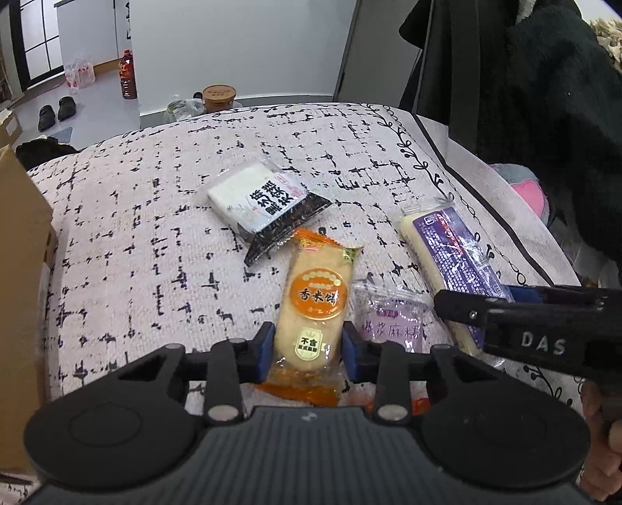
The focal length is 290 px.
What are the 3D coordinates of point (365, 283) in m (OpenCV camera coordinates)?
(0.037, 0.015, 0.187)

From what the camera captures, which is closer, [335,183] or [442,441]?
[442,441]

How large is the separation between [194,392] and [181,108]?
108.3 cm

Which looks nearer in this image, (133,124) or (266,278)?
(266,278)

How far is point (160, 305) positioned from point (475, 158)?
0.309 m

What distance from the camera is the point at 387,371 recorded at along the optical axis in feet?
0.262

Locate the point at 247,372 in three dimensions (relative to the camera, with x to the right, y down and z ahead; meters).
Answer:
(-0.022, 0.041, 0.098)

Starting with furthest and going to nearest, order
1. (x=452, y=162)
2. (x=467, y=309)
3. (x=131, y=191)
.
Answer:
(x=452, y=162)
(x=131, y=191)
(x=467, y=309)

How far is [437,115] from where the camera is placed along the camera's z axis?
1.069 ft

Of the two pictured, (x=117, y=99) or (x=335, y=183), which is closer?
(x=335, y=183)

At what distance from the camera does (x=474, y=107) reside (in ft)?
0.746

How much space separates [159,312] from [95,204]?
13.0cm

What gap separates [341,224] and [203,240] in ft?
0.325

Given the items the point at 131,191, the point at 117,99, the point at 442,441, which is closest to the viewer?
the point at 442,441

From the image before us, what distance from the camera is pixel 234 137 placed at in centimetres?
25.4

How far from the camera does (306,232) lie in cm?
18.4

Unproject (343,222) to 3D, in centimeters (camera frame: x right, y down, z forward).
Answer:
(2.6, -2.8, 21.1)

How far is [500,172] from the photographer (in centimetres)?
23.8

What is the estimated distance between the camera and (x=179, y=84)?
3.115 feet

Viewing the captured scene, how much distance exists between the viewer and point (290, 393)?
13.3 cm

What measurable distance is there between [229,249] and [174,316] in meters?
0.058

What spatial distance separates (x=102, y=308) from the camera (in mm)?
155

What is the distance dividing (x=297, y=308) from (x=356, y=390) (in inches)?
2.32
